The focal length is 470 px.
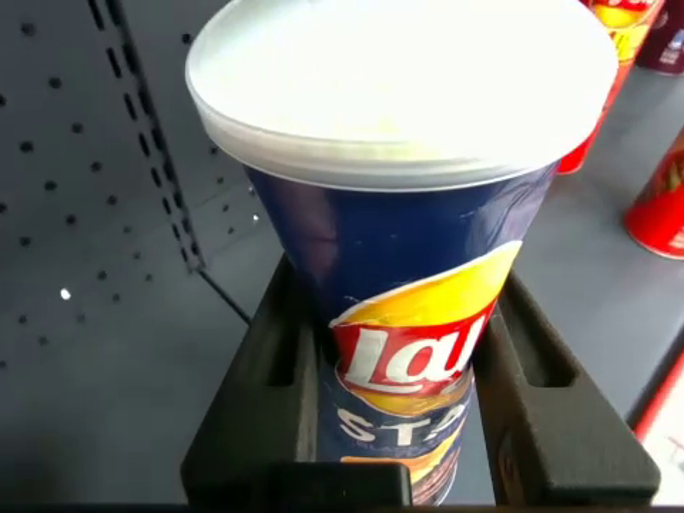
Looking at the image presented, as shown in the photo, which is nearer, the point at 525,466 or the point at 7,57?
the point at 525,466

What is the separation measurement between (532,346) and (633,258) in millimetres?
358

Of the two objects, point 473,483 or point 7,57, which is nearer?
point 7,57

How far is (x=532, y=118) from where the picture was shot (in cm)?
6.0

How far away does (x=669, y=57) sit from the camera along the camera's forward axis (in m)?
0.565

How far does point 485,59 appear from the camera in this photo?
0.067 meters

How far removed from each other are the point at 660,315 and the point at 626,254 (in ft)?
0.206

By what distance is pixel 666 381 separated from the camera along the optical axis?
1.000ft

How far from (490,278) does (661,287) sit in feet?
1.185

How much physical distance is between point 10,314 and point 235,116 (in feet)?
0.989

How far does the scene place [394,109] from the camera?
62 millimetres

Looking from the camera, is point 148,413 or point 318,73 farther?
point 148,413

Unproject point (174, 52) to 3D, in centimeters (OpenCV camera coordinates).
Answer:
(-9.3, -11.4, 26.6)

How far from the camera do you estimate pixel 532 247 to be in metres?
0.389

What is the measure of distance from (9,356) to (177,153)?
0.173 meters

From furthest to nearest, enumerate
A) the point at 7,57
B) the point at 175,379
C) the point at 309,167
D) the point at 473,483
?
the point at 175,379
the point at 473,483
the point at 7,57
the point at 309,167

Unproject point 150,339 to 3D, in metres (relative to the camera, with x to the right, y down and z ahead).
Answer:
(-0.133, 0.058, 0.332)

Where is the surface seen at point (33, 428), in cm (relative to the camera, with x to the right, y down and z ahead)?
(-18.8, 10.5, 29.0)

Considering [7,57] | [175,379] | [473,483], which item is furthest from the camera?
[175,379]

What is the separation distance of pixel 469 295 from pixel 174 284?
32.0cm

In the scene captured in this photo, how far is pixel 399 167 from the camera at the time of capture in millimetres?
60

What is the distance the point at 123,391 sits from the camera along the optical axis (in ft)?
1.003

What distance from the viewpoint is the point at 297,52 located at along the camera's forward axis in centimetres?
7.2
